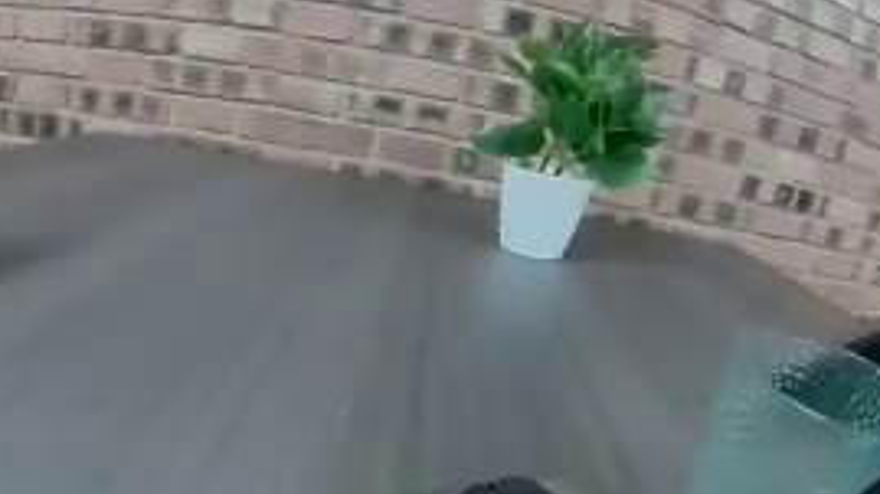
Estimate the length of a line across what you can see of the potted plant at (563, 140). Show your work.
Real span ≈ 16.3 cm
Edge pixels: (508, 124), (652, 167)
Span in pixels = √((652 - 508)² + (167 - 124)²) = 150 px
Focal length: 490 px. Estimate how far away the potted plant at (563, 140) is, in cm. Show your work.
Distance = focal length · real span / span in pixels = 490 · 16.3 / 150 = 53.2 cm
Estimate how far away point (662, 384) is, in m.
0.334
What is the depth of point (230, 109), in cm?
73.9
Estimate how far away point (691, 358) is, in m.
0.386
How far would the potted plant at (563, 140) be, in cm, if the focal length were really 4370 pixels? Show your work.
Distance = focal length · real span / span in pixels = 4370 · 16.3 / 150 = 474.9 cm
